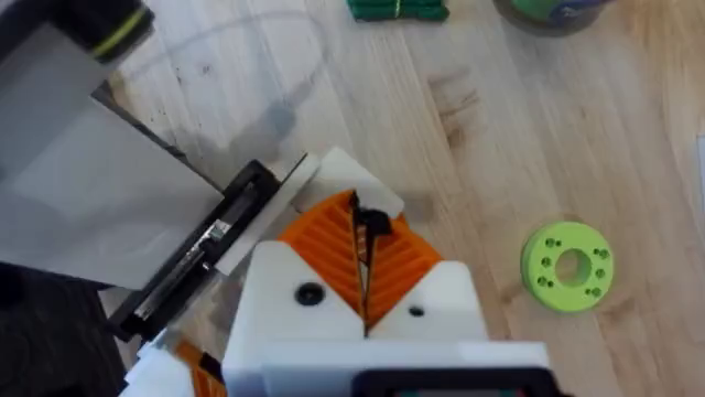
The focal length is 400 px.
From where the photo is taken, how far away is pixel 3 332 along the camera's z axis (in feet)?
3.84

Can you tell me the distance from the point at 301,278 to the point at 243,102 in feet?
0.96

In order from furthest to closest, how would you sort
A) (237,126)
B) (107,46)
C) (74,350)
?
(74,350), (237,126), (107,46)

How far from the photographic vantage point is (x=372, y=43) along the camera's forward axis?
1.299ft

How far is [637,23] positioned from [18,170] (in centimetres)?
52.7

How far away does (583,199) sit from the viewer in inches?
16.34

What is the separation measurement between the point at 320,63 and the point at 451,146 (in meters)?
0.15

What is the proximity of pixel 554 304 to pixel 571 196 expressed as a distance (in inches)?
4.36

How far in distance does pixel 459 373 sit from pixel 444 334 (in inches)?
0.66

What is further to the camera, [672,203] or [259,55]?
[672,203]

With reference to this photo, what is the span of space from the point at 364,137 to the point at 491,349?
30.7cm

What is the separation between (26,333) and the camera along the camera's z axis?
3.859 feet

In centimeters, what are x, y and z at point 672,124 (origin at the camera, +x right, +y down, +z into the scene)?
(33.3, -7.2, 42.6)

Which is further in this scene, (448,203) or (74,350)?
(74,350)

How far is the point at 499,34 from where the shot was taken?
40.9 centimetres

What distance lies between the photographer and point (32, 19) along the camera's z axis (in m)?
0.09

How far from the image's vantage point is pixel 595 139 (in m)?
0.42

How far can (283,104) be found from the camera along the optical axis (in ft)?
1.27

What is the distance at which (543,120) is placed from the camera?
41.2 centimetres

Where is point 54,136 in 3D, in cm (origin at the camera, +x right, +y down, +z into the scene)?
(-8.7, -1.6, 11.6)

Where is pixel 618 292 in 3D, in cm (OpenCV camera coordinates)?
(27.1, 10.4, 41.8)

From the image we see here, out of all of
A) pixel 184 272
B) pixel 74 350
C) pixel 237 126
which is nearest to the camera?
pixel 184 272

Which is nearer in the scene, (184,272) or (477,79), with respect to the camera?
(184,272)
